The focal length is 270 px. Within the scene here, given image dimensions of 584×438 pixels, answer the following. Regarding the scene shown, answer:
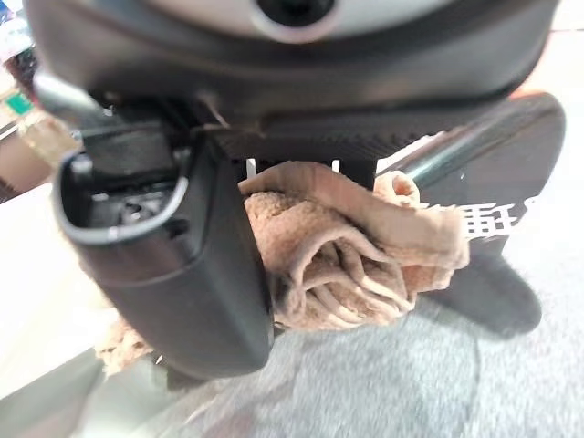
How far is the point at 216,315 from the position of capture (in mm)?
66

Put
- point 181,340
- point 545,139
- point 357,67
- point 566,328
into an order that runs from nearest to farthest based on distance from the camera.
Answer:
point 357,67, point 181,340, point 566,328, point 545,139

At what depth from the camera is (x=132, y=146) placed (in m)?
0.051

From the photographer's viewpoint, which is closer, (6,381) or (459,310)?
(459,310)

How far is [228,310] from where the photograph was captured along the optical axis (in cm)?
6.7

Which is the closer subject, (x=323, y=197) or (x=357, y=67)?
(x=357, y=67)

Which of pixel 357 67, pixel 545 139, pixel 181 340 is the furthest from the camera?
pixel 545 139

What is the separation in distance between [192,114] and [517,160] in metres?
0.198

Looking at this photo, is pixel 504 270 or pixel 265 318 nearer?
pixel 265 318

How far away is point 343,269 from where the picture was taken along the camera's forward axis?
0.089m

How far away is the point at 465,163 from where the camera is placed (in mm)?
185

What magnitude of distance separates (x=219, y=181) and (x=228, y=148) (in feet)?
0.034

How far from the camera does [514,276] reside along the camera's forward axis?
142 mm

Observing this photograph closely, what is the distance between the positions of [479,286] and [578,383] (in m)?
0.052

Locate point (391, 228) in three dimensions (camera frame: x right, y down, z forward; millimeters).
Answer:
(31, 0, 86)

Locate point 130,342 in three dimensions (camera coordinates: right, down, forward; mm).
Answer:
(-69, 49, 118)

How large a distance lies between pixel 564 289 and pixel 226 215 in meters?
0.164

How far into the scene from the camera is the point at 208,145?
0.057 meters

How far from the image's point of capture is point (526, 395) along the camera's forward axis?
11.6 centimetres

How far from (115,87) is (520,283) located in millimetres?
181

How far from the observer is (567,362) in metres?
0.117

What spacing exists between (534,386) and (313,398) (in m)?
0.098

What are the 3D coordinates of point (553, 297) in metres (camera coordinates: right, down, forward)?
(0.126, 0.034, 0.132)
